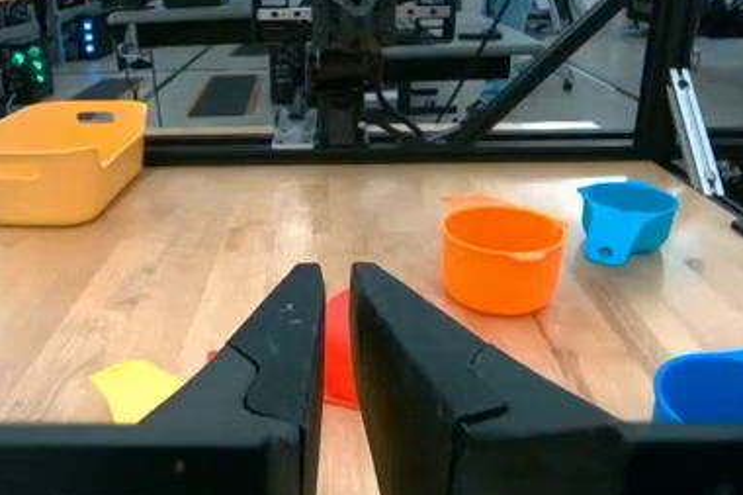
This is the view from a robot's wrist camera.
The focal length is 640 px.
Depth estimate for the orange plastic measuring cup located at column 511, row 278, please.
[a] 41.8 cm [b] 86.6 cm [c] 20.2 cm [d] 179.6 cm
a

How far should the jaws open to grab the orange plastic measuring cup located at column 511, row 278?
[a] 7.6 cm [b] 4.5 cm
a

